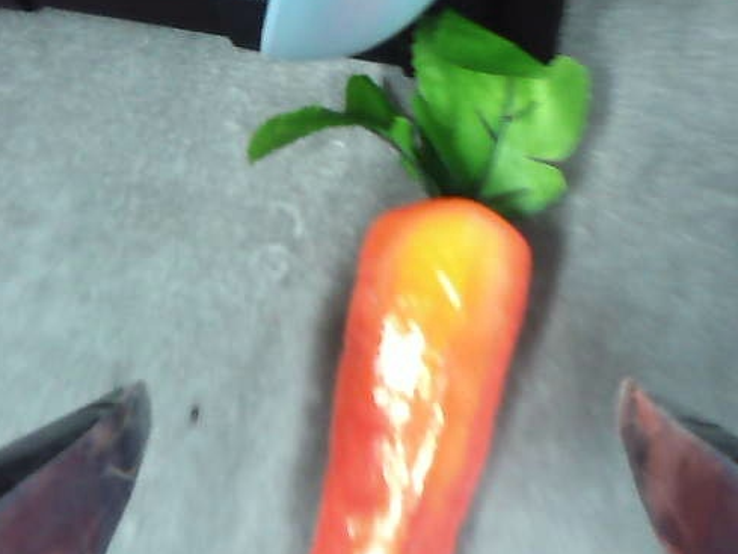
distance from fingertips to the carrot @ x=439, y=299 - 23 mm
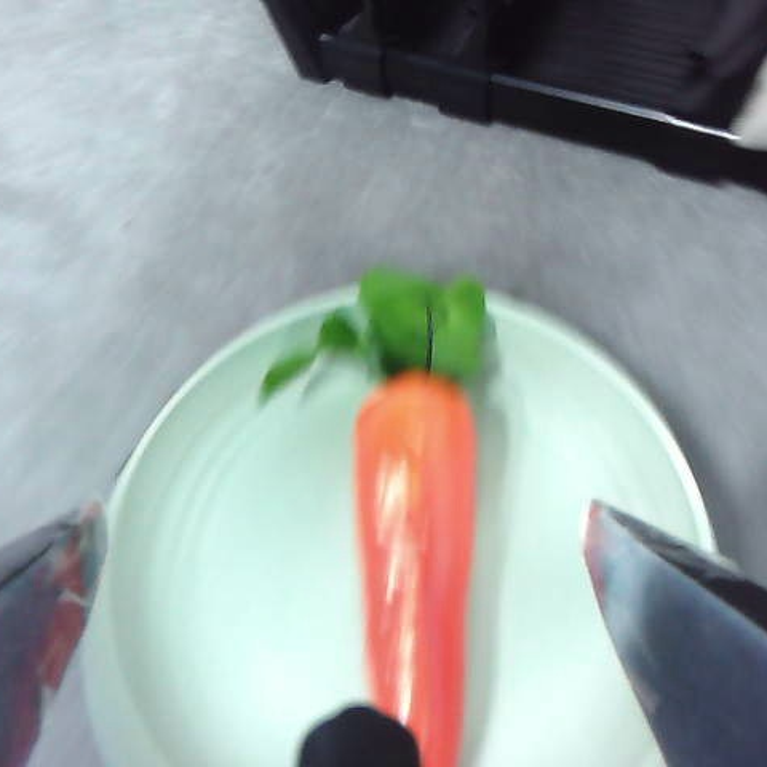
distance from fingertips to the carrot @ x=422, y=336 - 108 mm
